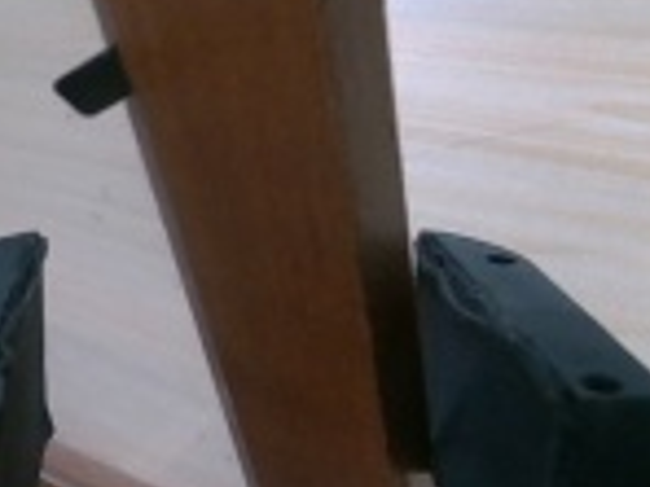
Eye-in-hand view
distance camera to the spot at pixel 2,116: 89 mm.
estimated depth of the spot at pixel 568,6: 298 mm.
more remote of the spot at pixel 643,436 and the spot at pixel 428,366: The spot at pixel 428,366.
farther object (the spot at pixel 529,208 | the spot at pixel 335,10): The spot at pixel 529,208.
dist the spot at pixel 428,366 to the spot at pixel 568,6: 226 mm.
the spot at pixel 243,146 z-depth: 74 mm.
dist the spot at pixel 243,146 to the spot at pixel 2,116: 29 mm.
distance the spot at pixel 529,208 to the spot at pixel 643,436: 183 mm.
